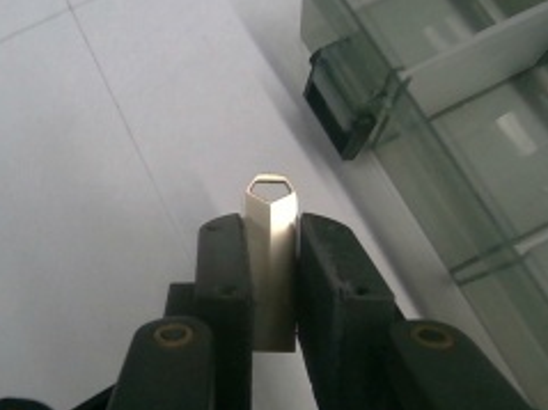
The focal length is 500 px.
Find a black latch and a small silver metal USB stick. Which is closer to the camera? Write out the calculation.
Black latch: pixel (342, 97), depth ≈ 13.5 cm
Small silver metal USB stick: pixel (269, 216), depth ≈ 9.1 cm
Depths: 9.1 < 13.5
Answer: small silver metal USB stick
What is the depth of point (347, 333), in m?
0.07
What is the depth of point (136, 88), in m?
0.17
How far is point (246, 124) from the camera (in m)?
0.17
